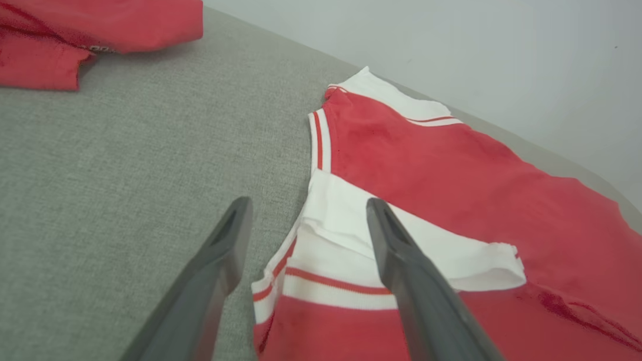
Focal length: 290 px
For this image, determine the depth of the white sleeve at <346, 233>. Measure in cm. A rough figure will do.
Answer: approx. 16 centimetres
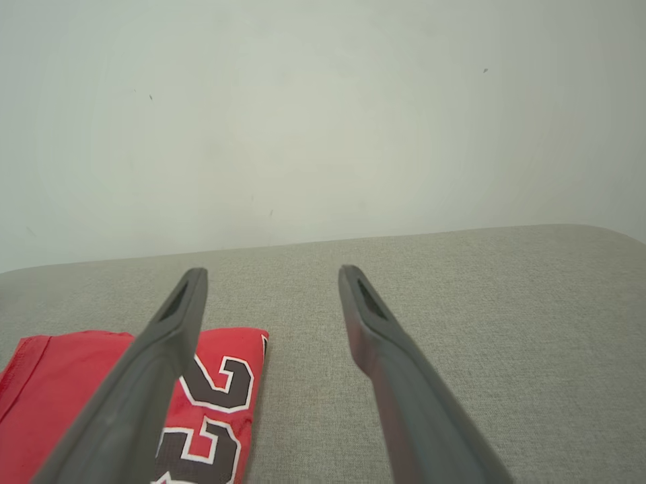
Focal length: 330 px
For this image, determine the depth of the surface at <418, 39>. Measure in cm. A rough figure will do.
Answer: approx. 53 centimetres
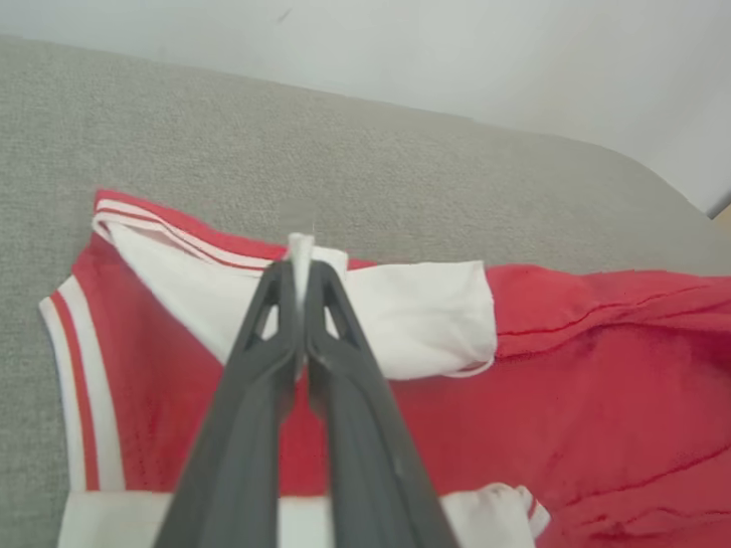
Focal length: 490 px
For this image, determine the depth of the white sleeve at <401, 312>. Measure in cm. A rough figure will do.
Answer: approx. 18 centimetres
